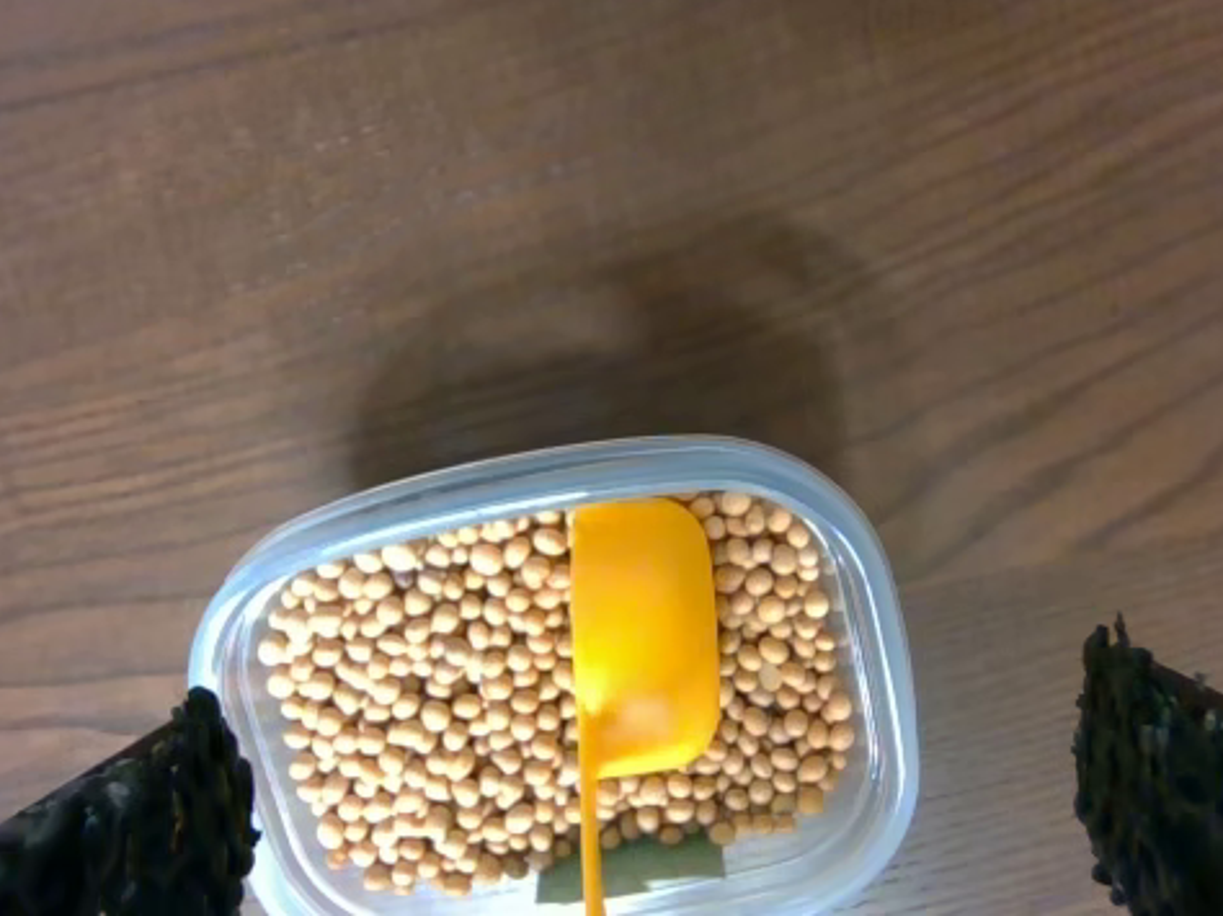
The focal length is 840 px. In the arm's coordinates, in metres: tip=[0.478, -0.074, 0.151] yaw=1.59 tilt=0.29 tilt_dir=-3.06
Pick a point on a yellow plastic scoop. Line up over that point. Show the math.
Yellow plastic scoop: pixel (641, 594)
Spot straight below the gripper: (638, 548)
Error right in the image ≈ 0.000 m
Error up in the image ≈ -0.009 m
Image right, in the arm's axes = (cos(yaw), sin(yaw)) = (cos(1.59), sin(1.59)) = (-0.019, 1.000)
Image up, in the arm's axes = (-sin(yaw), cos(yaw)) = (-1.000, -0.019)
Move = error right × image right + error up × image up = 0.000 × (-0.019, 1.000) + (-0.009) × (-1.000, -0.019) = (0.009, 0.000) m
Target = tip + move = (0.478, -0.074) + (0.009, 0.000) = (0.487, -0.074) m
Distance to move = √(0.009² + 0.000²) = 0.009 m
Lined up before moving (within 0.02 m)? 0.009 < 0.02, so yes
